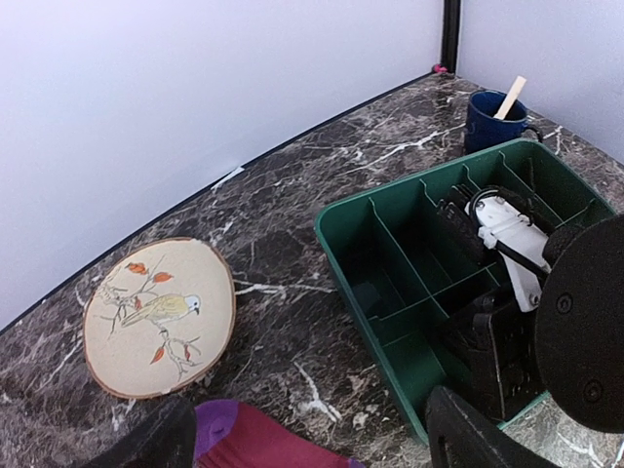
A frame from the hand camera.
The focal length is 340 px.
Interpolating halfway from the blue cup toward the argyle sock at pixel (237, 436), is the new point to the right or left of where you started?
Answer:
left
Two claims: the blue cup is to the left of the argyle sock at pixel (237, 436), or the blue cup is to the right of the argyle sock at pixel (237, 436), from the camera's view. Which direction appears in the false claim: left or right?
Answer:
left
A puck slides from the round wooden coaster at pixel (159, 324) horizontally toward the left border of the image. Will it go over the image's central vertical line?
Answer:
no
